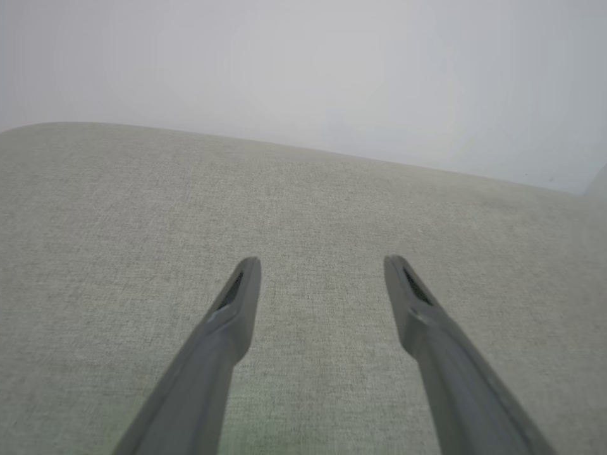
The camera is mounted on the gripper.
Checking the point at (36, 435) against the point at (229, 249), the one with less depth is the point at (36, 435).
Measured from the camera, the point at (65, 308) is 180 millimeters away.
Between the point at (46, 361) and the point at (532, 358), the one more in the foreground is the point at (46, 361).
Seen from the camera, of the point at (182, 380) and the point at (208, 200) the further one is the point at (208, 200).
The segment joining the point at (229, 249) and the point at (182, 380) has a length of 164 millimeters.
